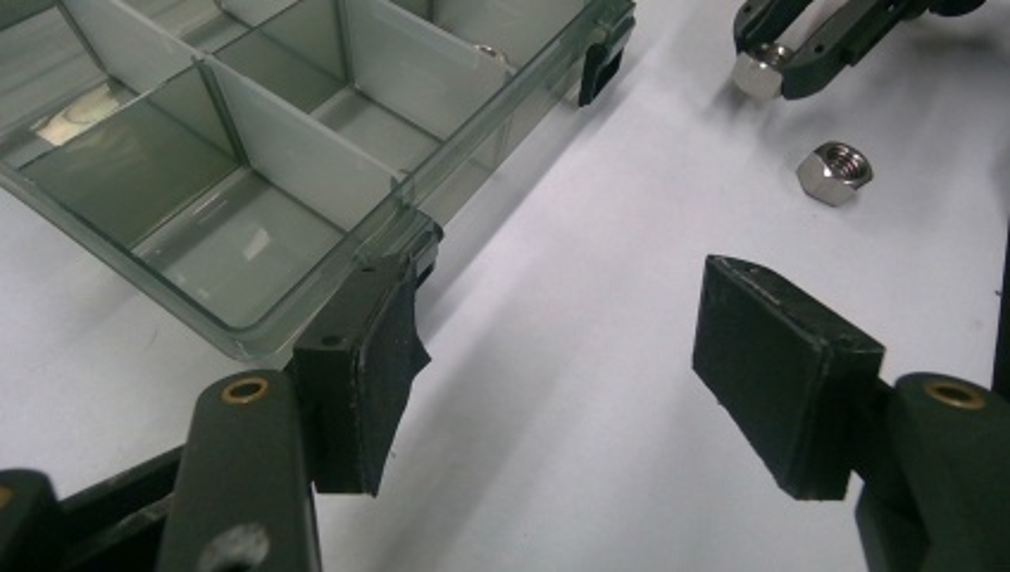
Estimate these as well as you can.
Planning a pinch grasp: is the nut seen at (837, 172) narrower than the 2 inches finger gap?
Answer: yep
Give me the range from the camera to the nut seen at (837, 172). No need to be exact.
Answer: 7 inches
